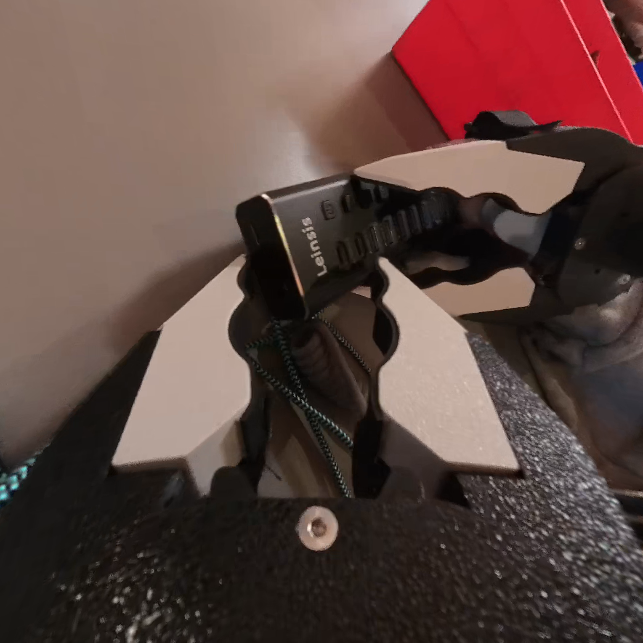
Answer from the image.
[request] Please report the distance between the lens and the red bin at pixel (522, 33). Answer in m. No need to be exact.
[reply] 0.21 metres
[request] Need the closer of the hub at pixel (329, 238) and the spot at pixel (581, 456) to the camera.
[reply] the spot at pixel (581, 456)
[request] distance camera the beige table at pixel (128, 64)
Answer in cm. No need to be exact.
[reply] 13 centimetres
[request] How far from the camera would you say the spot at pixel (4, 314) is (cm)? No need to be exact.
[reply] 10 centimetres
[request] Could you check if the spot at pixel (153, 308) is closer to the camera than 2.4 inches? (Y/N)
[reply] N
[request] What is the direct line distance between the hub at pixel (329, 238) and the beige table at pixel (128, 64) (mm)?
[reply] 116 millimetres
